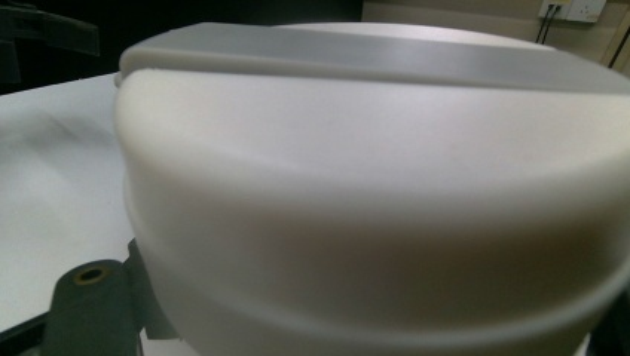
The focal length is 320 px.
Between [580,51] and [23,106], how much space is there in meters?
1.532

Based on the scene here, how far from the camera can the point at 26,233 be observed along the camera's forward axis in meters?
0.188

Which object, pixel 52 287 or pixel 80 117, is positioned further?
pixel 80 117

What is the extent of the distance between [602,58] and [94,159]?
1.502 meters

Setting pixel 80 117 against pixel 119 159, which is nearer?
pixel 119 159

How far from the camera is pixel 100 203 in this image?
21.2cm

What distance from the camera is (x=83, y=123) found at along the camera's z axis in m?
0.310

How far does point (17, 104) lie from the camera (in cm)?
34.6

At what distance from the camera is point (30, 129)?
298mm

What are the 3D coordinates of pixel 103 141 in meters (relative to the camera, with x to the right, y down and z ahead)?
(-0.185, -0.032, 0.281)

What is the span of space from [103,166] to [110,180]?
0.023m

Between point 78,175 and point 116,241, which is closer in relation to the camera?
point 116,241

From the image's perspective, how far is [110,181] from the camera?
0.232 m

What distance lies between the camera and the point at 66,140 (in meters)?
0.283

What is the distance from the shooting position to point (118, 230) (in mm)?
191

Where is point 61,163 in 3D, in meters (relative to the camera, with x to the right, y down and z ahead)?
(-0.198, -0.011, 0.251)

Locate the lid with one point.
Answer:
(372,195)

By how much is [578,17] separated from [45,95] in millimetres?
1498
